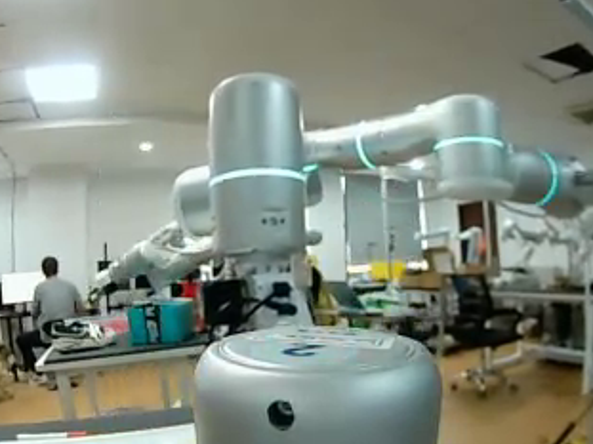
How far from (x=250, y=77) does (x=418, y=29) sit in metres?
2.613

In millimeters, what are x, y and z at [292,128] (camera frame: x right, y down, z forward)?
(-5, -95, 403)

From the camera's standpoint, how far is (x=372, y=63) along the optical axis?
10.071 ft

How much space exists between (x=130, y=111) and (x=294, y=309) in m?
3.847

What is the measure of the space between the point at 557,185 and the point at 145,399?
3.089 meters

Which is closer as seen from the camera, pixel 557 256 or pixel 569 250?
pixel 569 250

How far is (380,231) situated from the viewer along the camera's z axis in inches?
202.70

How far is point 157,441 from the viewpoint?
0.543m

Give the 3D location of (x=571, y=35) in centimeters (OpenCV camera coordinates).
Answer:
(192.2, -146.4, 221.5)

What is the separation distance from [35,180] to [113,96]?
6.524 ft

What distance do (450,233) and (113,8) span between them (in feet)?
15.366

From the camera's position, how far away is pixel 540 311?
3.229 metres

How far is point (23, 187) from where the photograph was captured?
4274mm

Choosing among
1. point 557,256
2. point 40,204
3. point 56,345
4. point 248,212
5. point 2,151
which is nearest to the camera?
point 248,212

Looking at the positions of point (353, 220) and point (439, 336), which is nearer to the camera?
point (439, 336)

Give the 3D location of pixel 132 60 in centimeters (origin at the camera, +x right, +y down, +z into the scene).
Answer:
(-125.1, -127.5, 274.7)

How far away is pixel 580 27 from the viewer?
6.850ft

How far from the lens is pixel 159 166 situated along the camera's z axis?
5.012 metres

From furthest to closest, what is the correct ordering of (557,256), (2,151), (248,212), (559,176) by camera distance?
(2,151) → (557,256) → (559,176) → (248,212)

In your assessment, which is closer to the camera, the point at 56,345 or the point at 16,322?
the point at 56,345

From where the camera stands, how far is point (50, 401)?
2841 mm

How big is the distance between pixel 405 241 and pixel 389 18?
3367mm

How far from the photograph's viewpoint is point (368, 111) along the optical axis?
13.207 feet
